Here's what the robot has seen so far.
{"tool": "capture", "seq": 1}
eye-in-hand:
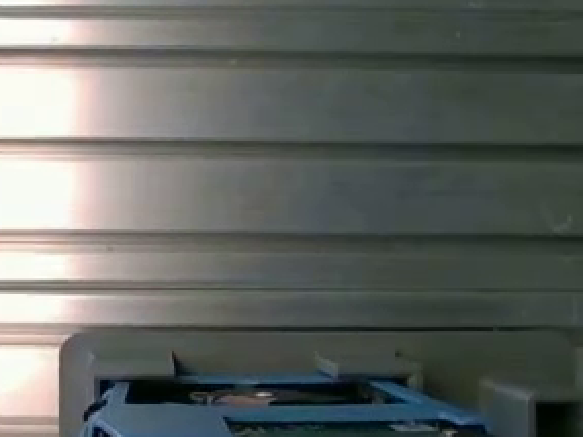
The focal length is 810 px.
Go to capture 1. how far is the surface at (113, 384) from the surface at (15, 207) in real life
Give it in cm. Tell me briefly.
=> I get 9.3 cm.
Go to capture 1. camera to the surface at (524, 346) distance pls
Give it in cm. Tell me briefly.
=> Maybe 35.9 cm.
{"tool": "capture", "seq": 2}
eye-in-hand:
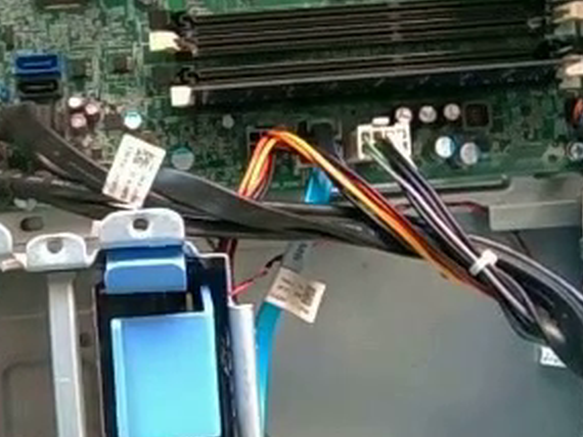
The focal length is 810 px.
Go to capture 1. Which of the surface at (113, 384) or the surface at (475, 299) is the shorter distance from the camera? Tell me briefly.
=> Going with the surface at (113, 384).
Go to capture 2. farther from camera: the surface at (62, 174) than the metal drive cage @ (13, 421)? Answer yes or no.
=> no
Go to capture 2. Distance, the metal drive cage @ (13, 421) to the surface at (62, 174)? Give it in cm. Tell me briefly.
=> approx 11.7 cm
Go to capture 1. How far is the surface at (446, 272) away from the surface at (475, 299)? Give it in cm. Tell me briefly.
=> Best guess: 1.7 cm.
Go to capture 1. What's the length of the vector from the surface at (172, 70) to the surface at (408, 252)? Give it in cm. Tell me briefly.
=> The distance is about 12.8 cm.
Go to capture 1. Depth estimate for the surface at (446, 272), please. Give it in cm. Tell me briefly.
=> 36.1 cm, roughly.
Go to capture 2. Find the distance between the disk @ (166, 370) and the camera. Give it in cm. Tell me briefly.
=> 16.2 cm or so.
